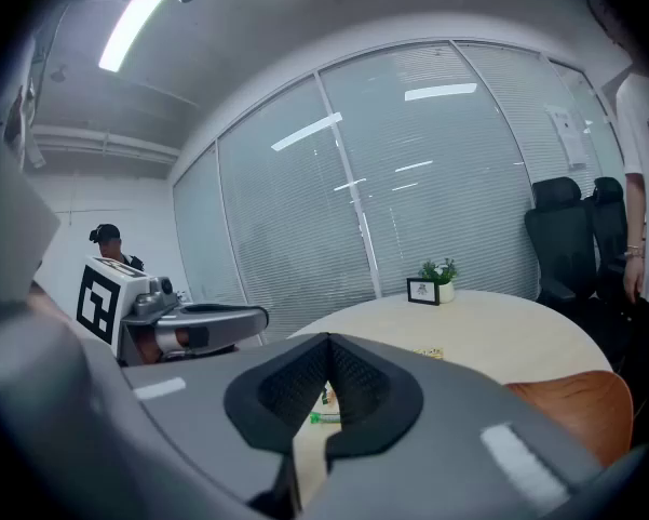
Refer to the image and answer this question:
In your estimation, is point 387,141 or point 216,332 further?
point 387,141

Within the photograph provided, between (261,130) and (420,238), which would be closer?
(420,238)

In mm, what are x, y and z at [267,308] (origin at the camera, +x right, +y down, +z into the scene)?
(-457, 388, 1246)

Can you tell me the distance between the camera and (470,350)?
0.961ft

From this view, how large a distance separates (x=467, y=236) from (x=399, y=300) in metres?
0.499

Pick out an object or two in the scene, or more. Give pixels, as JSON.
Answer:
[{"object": "wooden chair", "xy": [578, 405]}]

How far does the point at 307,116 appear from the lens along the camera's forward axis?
878mm

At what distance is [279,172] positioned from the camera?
101.5cm

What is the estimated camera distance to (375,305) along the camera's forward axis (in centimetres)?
77.3

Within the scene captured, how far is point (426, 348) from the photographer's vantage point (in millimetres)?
374

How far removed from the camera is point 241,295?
132.8 centimetres

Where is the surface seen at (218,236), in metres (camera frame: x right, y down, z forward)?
(-0.948, -0.208, 1.317)

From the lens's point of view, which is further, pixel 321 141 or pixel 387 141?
pixel 321 141

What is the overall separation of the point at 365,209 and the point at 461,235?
538 mm

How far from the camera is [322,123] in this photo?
855mm

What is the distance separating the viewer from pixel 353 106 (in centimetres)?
76.5

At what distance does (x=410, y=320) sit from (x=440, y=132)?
3.184 feet

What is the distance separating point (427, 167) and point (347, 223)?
21.18 inches
